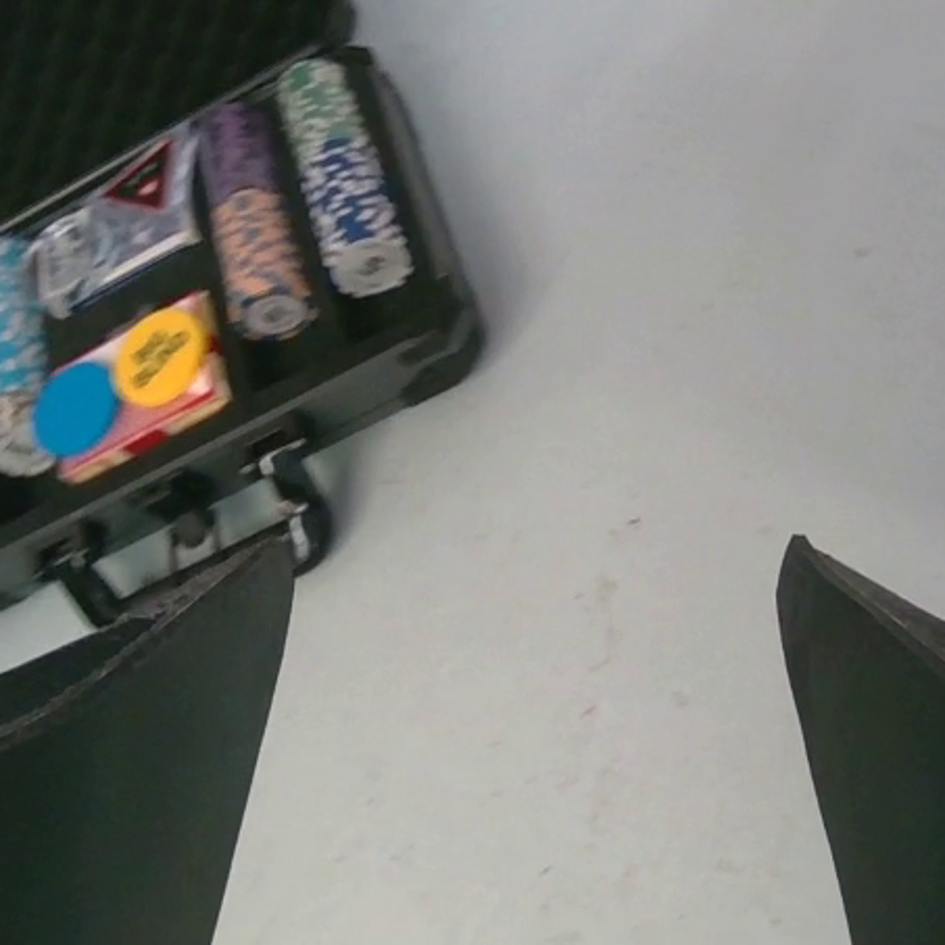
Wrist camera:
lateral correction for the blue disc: Left by 222 millimeters
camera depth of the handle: 419 millimeters
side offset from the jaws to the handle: Left by 106 millimeters
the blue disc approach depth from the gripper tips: 215 millimeters
